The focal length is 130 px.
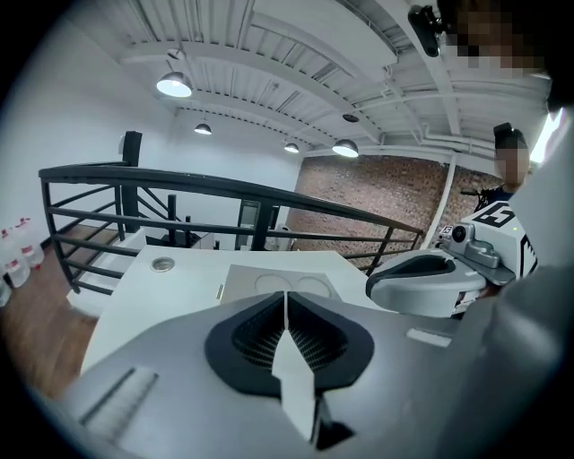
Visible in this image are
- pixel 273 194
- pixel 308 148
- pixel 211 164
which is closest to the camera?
pixel 273 194

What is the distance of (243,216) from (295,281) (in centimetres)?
649.8

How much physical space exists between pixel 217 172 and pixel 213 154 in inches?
28.30

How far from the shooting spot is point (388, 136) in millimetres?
2608

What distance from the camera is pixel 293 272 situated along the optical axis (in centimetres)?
32.0

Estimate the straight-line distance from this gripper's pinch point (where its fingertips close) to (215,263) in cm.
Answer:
35.1

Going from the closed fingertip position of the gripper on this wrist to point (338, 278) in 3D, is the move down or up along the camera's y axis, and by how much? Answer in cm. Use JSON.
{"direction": "down", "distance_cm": 13.4}

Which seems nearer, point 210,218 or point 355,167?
point 355,167

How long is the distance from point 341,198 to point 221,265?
4.326 meters

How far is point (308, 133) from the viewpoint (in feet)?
12.820

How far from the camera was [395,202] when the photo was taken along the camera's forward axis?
2.542 m

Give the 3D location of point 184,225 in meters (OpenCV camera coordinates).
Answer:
(-0.451, -0.015, 0.517)

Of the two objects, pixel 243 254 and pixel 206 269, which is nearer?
pixel 206 269

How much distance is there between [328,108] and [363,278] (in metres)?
3.698

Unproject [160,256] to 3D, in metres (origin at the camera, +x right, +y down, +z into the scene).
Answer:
(-0.362, 0.081, 0.306)

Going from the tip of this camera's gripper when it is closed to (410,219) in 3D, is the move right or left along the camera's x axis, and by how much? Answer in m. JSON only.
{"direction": "right", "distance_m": 2.581}

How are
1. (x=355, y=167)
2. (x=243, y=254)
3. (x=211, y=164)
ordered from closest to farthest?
1. (x=243, y=254)
2. (x=355, y=167)
3. (x=211, y=164)

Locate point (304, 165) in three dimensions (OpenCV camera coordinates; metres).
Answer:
(0.879, -3.079, 6.167)

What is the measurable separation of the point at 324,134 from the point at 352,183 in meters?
2.080

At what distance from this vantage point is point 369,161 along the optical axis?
3.135 m

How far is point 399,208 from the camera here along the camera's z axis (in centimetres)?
247.0

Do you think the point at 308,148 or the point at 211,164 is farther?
the point at 308,148

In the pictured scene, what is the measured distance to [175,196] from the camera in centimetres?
251.5

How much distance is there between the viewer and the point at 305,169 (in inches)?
239.65

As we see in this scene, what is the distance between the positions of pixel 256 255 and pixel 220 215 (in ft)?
18.577

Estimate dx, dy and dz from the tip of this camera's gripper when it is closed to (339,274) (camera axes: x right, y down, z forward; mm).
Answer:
(201, 128, 388)

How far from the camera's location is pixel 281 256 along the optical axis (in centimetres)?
53.2
